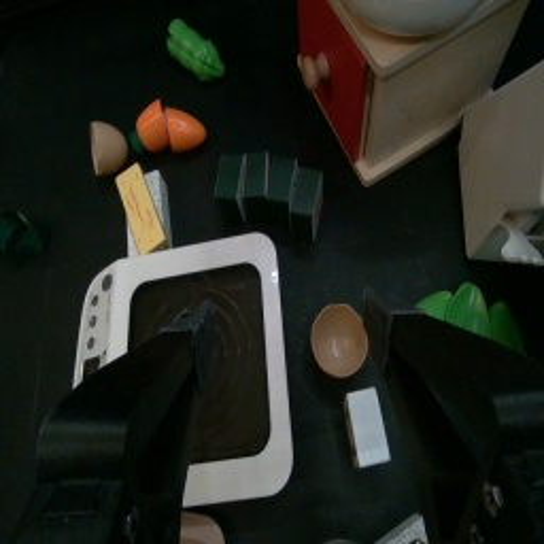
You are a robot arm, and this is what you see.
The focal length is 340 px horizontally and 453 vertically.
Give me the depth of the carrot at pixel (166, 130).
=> Maybe 35.2 cm.
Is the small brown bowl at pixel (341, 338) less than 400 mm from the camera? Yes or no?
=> yes
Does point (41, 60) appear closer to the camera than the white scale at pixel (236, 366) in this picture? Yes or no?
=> no
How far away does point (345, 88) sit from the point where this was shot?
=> Estimated at 28.8 cm.
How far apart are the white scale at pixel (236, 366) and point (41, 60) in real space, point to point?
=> roughly 45.3 cm
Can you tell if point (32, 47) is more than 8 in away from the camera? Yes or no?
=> yes
